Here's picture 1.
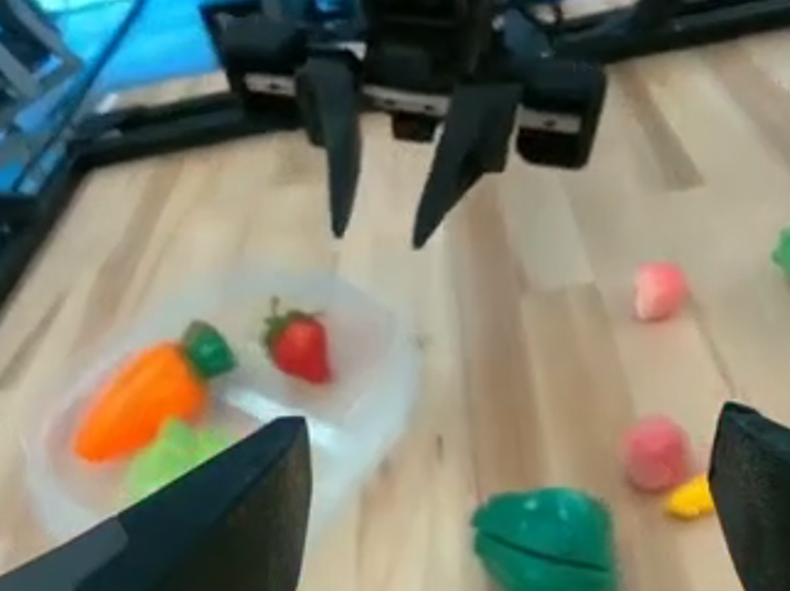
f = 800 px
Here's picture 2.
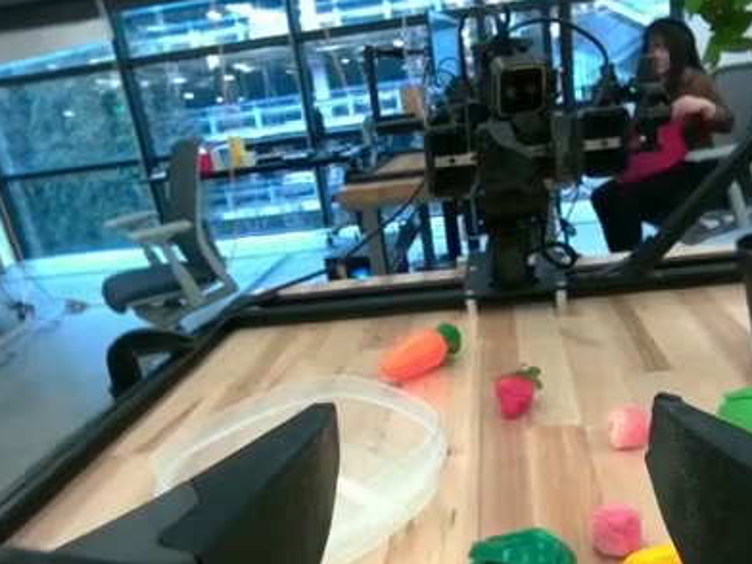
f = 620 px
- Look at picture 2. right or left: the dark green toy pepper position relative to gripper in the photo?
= right
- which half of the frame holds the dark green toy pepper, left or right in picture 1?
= right
